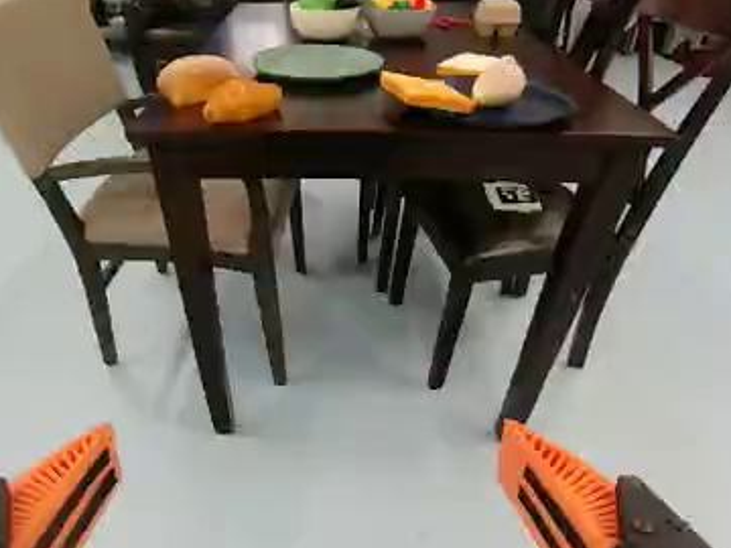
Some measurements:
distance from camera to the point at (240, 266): 1.0m
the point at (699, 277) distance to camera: 1.8m
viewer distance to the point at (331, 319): 1.5m
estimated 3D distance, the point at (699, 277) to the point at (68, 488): 2.1m
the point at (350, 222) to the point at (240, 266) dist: 1.0m
